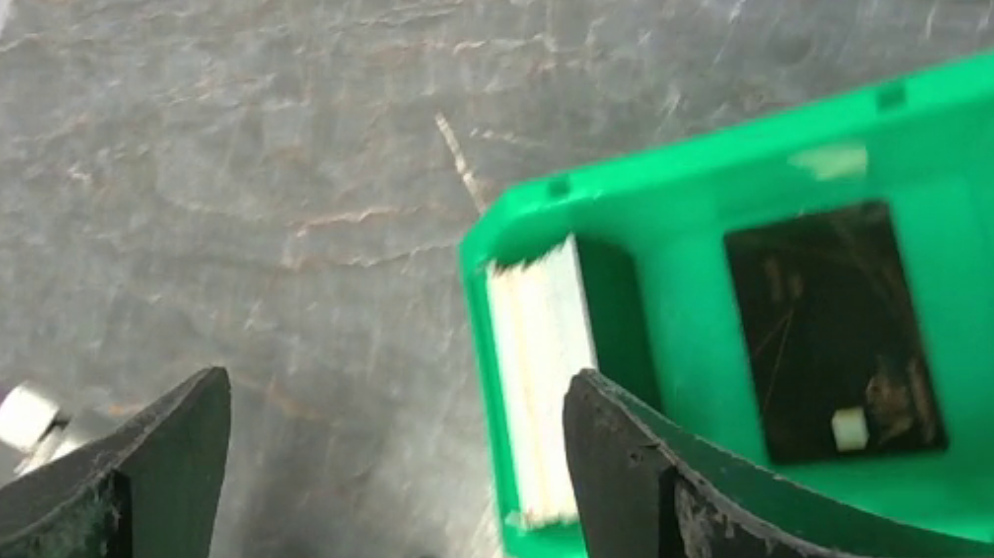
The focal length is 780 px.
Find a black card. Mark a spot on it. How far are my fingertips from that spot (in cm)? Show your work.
Where the fingertips would meet: at (393, 386), depth ≈ 14.9 cm
Black card: at (839, 371), depth ≈ 25.9 cm
Forward = object depth - fingertip depth = 25.9 - 14.9 = 11.0 cm
Right of the fingertips ≈ 14.8 cm
Down from the fingertips ≈ 0.8 cm
Straight-line distance = √(forward² + right² + down²) = √(11.0² + 14.8² + 0.8²) = 18.5 cm
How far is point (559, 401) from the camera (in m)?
0.251
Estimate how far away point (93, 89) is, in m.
0.465
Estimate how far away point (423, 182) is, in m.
0.349
